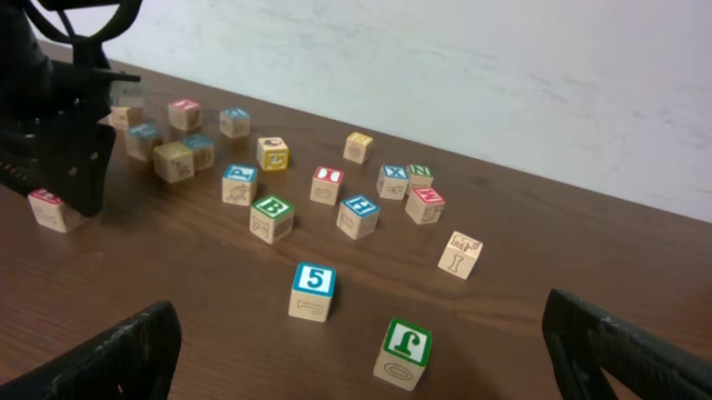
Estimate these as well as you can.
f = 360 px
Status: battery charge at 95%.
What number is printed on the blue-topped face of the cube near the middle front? The number 5
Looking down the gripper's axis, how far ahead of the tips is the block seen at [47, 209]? 7.4 inches.
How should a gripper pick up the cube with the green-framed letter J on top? Grip it gently by two opposite side faces and lift it straight up.
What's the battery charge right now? The battery charge is at 95%.
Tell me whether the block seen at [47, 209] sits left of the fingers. Yes.
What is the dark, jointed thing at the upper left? A black robotic gripper
